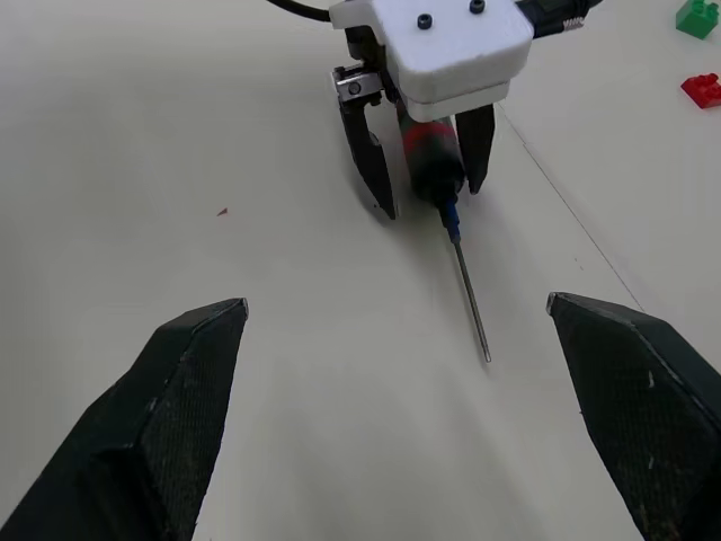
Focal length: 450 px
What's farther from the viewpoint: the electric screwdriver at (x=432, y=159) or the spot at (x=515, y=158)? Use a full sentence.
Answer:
For the electric screwdriver at (x=432, y=159) versus the spot at (x=515, y=158), the deeper object is the spot at (x=515, y=158).
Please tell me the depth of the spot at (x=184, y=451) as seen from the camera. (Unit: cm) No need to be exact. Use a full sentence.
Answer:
The distance from the camera to the spot at (x=184, y=451) is 7 centimeters.
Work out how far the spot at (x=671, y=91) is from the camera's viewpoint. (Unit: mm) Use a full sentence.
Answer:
In this image, the depth of the spot at (x=671, y=91) is roughly 420 millimeters.
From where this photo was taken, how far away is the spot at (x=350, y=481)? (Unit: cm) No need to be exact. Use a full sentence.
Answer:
The distance from the camera to the spot at (x=350, y=481) is 18 centimeters.
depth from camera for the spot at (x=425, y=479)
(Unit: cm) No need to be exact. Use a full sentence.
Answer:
Looking through the camera, the spot at (x=425, y=479) is about 19 centimeters away.
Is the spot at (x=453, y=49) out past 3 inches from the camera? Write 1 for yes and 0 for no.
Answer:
1
